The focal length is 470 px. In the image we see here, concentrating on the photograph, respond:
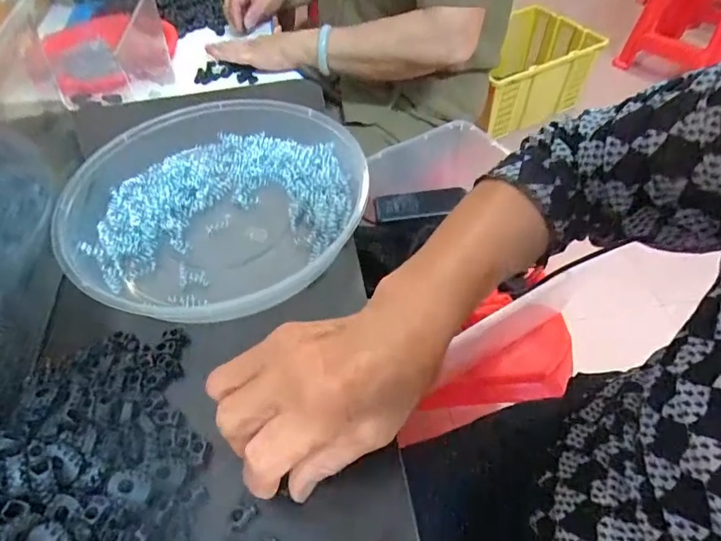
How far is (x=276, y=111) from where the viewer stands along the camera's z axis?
435mm

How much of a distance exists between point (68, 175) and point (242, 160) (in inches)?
5.57

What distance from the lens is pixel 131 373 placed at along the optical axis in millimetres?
299

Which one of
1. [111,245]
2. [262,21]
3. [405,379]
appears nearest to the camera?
[405,379]

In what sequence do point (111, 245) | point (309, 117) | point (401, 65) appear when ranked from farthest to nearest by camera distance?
point (401, 65)
point (309, 117)
point (111, 245)

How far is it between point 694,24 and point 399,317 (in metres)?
2.459

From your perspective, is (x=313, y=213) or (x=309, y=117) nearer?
(x=313, y=213)

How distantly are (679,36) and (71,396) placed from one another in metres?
2.539

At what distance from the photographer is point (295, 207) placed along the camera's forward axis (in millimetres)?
383

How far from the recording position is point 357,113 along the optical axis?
2.525ft

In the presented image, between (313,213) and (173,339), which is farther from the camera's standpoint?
(313,213)

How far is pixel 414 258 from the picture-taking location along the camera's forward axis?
0.290 meters

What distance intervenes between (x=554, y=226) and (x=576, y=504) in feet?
0.569

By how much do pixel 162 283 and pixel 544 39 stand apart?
1961 mm

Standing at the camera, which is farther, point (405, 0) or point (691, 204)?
point (405, 0)

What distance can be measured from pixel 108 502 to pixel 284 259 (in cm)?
18.8

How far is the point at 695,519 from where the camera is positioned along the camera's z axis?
8.77 inches

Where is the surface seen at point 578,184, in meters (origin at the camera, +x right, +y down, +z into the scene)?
(0.143, -0.056, 0.310)

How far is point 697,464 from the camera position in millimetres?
214

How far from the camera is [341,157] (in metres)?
0.399

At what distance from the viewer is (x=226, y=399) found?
23.2cm

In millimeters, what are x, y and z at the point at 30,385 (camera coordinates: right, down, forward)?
(-205, 71, 293)

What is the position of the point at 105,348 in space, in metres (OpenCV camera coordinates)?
(-0.168, 0.052, 0.311)
